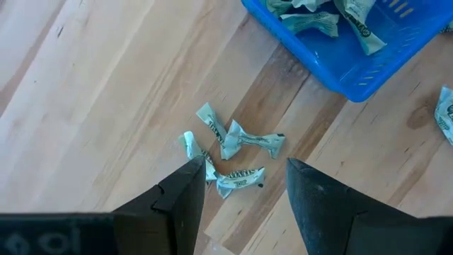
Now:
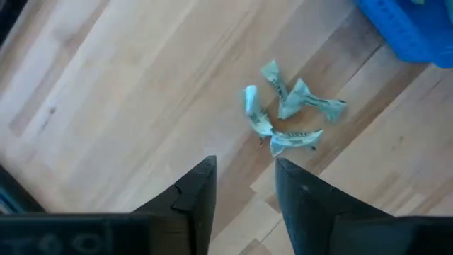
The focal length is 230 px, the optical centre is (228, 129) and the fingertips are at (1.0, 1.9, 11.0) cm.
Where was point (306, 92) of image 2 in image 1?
[242, 132]
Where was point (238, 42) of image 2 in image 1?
[171, 86]
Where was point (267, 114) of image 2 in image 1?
[209, 157]
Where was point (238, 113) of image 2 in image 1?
[180, 160]
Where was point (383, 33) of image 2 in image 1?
[306, 66]
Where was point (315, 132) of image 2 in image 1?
[258, 170]
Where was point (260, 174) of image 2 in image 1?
[213, 218]
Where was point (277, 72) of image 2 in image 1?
[213, 114]
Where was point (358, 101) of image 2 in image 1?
[296, 132]
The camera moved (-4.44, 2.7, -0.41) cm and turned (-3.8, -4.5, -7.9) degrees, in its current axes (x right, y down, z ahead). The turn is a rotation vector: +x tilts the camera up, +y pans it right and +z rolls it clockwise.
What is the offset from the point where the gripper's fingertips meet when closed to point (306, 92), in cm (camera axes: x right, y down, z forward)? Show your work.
Same point in image 1: (242, 132)
Lens distortion: small
Corrected for the turn = (242, 132) rotated by (3.8, 4.5, 7.9) degrees = (261, 120)
Shift in x = 261 - 306 = -45 px
Pixels from centre = 261 - 228 = 33 px
Depth = (focal length · move right - pixels from centre · move ahead) / shift = (230 · (-4.44) - 33 · (-0.41)) / (-45) = (-1021.2 - (-13.53)) / (-45) = -1007.67 / (-45) = 22.4 cm
Right of the camera = (x - centre x) · depth / focal length = (306 - 228) · 22.4 / 230 = 7.6 cm
Down from the camera = (y - centre y) · depth / focal length = (92 - 129) · 22.4 / 230 = -3.6 cm
From the fingertips = (right, down, depth) - fingertips = (7.6, -3.6, 22.4) - (1.0, 1.9, 11.0) = (6.6, -5.5, 11.4) cm
If I closed now, would that point be between the fingertips? no
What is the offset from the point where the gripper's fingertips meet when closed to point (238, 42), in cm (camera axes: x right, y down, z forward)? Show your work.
Same point in image 1: (171, 86)
Lens distortion: small
Corrected for the turn = (171, 86) rotated by (3.8, 4.5, 7.9) degrees = (197, 65)
Shift in x = 197 - 238 = -41 px
Pixels from centre = 197 - 228 = -31 px
Depth = (focal length · move right - pixels from centre · move ahead) / shift = (230 · (-4.44) - (-31) · (-0.41)) / (-41) = (-1021.2 - 12.71) / (-41) = -1033.91 / (-41) = 25.2 cm
Right of the camera = (x - centre x) · depth / focal length = (238 - 228) · 25.2 / 230 = 1.1 cm
Down from the camera = (y - centre y) · depth / focal length = (42 - 129) · 25.2 / 230 = -9.5 cm
From the fingertips = (right, down, depth) - fingertips = (1.1, -9.5, 25.2) - (1.0, 1.9, 11.0) = (0.1, -11.4, 14.2) cm
If I closed now, would that point be between the fingertips? no
